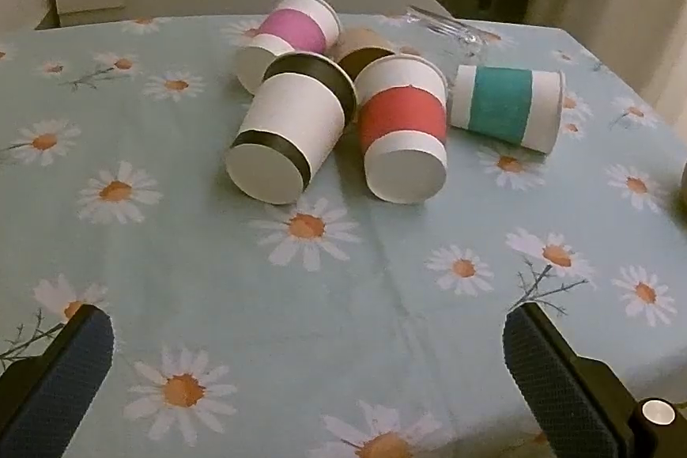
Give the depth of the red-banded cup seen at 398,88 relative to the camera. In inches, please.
13 inches
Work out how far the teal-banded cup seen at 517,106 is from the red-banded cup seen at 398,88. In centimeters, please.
11 centimeters
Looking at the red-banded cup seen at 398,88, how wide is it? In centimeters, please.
6 centimeters
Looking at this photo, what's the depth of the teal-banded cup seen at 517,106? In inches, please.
14 inches
